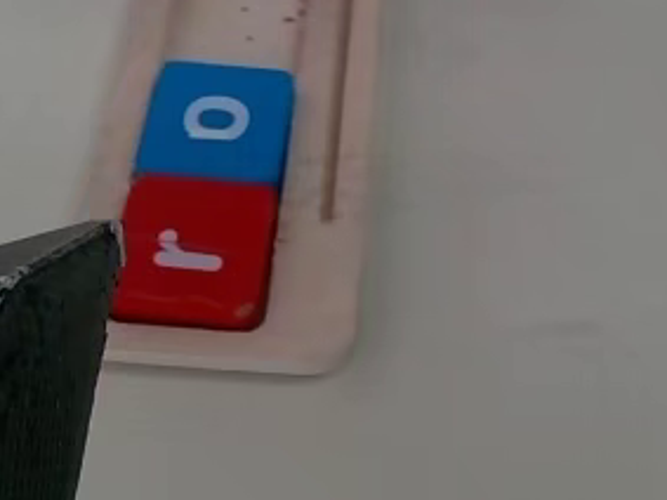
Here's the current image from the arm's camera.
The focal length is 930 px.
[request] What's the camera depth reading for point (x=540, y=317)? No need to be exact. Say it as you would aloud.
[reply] One hundred seventy-nine millimetres
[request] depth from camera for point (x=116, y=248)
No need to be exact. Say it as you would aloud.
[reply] One hundred millimetres
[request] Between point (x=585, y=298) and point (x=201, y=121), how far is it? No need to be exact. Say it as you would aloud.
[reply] Eighty-six millimetres
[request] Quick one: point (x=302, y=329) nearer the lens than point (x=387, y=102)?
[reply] Yes
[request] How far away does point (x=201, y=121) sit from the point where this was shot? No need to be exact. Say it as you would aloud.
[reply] One hundred ninety-three millimetres
